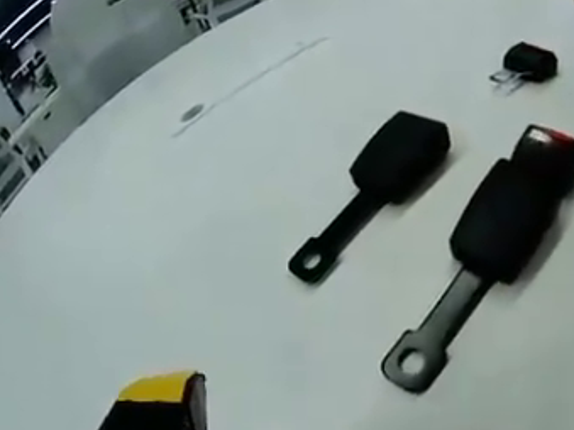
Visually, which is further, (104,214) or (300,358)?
(104,214)

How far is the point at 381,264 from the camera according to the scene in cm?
22.3

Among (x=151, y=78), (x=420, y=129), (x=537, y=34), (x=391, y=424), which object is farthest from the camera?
(x=151, y=78)

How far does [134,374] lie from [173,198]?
0.184 metres

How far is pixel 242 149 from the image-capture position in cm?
37.7

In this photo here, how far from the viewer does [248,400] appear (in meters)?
0.201

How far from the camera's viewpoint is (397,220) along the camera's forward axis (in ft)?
0.791

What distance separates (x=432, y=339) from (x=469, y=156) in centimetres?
15.4

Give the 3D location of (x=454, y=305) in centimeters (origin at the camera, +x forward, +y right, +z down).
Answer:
(18.1, 9.1, 5.2)

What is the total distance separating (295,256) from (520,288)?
0.489 ft

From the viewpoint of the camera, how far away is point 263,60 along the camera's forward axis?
544mm

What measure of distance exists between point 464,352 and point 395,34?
0.445 metres

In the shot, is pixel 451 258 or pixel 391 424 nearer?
pixel 391 424

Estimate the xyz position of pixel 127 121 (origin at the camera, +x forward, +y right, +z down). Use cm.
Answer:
(61.6, -31.0, -16.5)

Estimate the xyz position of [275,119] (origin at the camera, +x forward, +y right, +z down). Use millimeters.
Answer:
(395, -17, -105)

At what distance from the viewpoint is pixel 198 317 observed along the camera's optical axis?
25.7 cm

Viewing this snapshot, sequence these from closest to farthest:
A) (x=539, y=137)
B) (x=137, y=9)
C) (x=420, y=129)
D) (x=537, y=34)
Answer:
1. (x=539, y=137)
2. (x=420, y=129)
3. (x=537, y=34)
4. (x=137, y=9)

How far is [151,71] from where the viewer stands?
2.625 feet

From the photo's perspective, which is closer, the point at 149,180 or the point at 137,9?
the point at 149,180

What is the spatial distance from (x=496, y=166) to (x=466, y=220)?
0.047 meters

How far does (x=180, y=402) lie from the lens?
9.1 centimetres

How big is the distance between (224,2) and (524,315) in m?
2.199

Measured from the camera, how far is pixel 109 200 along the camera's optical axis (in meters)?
0.436
